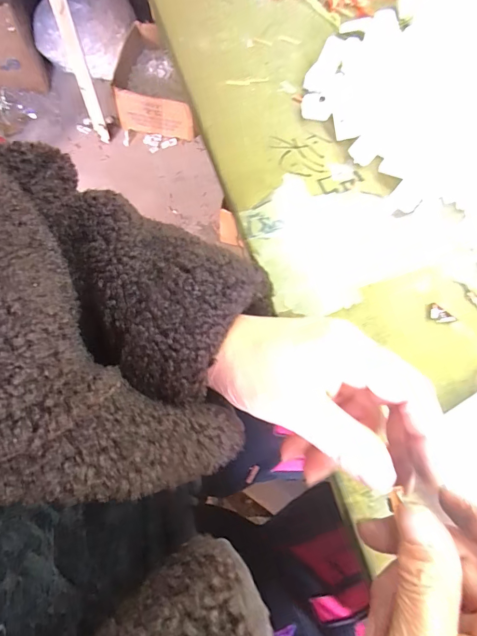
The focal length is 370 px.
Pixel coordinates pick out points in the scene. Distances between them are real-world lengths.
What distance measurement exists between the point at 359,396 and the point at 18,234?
0.608ft

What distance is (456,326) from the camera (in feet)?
0.945

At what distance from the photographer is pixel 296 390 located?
18.2 cm

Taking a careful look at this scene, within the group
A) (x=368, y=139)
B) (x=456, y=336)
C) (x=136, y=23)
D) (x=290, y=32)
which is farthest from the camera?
(x=136, y=23)

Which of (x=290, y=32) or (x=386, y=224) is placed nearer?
(x=386, y=224)

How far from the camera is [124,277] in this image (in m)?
0.193

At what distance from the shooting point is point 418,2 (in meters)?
0.373

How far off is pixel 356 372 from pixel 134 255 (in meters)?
0.132

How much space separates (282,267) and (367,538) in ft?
0.613

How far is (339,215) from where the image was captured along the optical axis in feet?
1.030

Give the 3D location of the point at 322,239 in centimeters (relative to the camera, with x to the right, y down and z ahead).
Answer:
(6.9, -6.5, 30.6)

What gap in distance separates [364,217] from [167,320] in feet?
0.700

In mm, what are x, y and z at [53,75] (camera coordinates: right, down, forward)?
(-673, -881, 1244)

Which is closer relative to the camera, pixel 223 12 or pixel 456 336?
pixel 456 336

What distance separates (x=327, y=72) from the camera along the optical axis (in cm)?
34.7

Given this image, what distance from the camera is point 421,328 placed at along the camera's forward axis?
28.7cm

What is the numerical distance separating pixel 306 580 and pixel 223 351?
1.139ft

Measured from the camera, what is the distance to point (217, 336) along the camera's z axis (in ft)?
0.607

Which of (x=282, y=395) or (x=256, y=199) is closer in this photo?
(x=282, y=395)

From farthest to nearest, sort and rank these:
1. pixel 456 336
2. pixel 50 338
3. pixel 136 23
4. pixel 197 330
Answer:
1. pixel 136 23
2. pixel 456 336
3. pixel 197 330
4. pixel 50 338

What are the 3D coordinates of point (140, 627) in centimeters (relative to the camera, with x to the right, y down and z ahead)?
(-3.1, 9.7, 11.7)

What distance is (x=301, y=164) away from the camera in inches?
12.91

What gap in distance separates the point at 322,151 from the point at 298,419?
0.843ft
